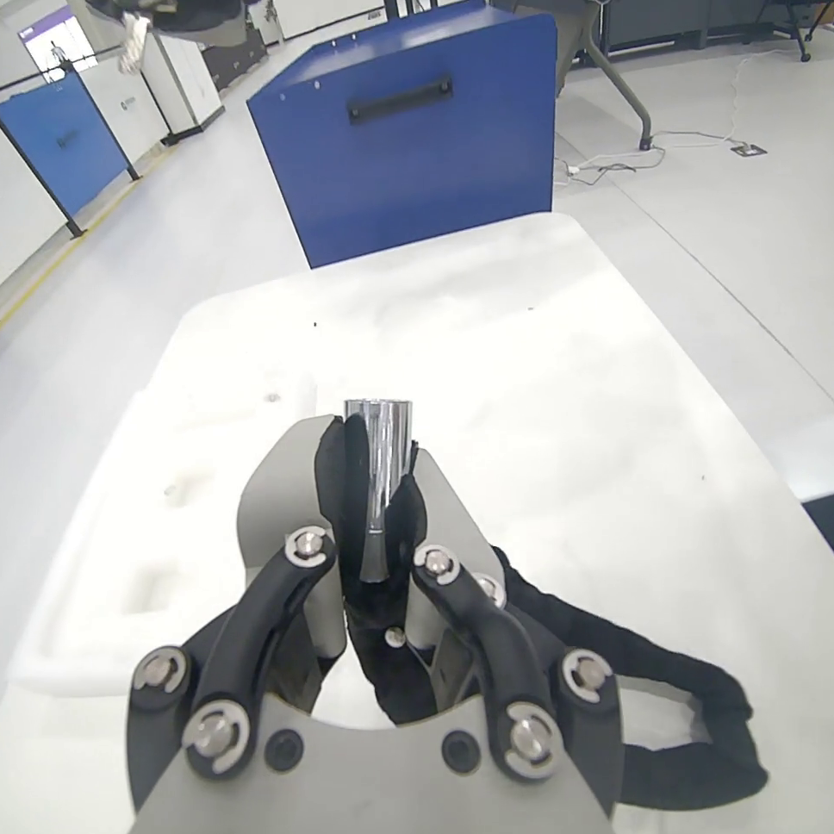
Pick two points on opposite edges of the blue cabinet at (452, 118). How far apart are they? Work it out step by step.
Real span: about 40.3 cm
Opposite edges: (269, 163), (554, 94)
Span in pixels = sqrt((554 - 269)^2 + (163 - 94)^2) = 293 px
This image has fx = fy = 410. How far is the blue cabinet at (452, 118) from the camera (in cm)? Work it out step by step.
Distance = focal length * real span / span in pixels = 410 * 40.3 / 293 = 56.4 cm
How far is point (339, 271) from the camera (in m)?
0.615
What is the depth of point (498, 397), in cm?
37.9
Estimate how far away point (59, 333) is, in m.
2.276
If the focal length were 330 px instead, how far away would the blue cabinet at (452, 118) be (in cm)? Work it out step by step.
Distance = focal length * real span / span in pixels = 330 * 40.3 / 293 = 45.4 cm
